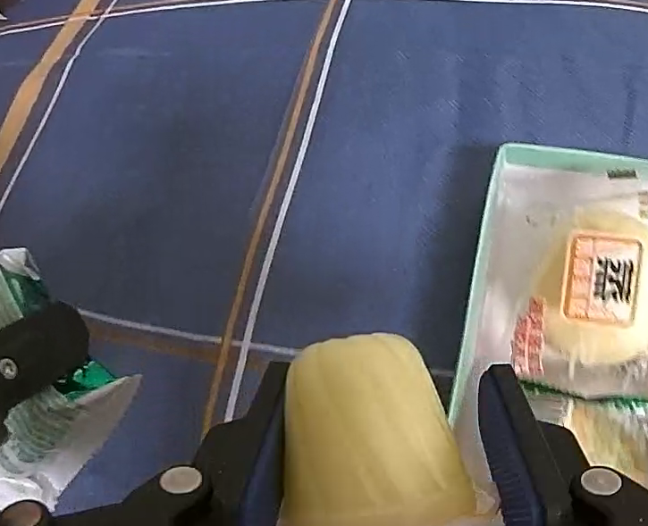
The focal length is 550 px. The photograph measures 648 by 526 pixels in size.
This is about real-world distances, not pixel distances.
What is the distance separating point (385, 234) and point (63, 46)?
30.8cm

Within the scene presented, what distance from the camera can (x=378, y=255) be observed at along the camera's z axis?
9.51 inches

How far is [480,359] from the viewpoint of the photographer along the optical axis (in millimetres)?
190

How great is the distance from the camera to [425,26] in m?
0.29

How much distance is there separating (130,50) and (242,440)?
332 mm

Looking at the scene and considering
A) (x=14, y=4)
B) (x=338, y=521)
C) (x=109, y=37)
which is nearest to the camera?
(x=338, y=521)

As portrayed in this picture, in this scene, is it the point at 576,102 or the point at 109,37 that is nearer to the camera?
the point at 576,102

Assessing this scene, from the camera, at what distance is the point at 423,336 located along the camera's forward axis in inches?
8.73

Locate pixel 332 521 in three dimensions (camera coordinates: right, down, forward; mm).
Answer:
(1, 45, 89)

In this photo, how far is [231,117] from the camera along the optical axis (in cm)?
29.6

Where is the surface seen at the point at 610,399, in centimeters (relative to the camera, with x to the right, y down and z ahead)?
(9.7, 4.8, 16.6)

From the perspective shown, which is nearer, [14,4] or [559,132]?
[559,132]

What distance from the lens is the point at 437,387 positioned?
212 mm

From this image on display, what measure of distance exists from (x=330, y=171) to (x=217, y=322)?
9.0 cm

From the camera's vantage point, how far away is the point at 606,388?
0.555ft

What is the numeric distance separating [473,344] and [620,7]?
0.23m

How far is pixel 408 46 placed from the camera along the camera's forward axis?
288 mm

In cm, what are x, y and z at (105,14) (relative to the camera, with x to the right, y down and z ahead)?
(-17.6, -19.0, 37.6)

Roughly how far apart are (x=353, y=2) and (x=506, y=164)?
0.17m

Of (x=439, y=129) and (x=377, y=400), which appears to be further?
(x=439, y=129)

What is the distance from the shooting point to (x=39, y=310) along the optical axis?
14.0 centimetres

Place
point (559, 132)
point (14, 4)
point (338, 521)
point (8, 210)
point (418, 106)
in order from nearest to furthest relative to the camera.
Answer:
point (338, 521) < point (559, 132) < point (418, 106) < point (8, 210) < point (14, 4)

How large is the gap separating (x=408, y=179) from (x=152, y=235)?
132mm
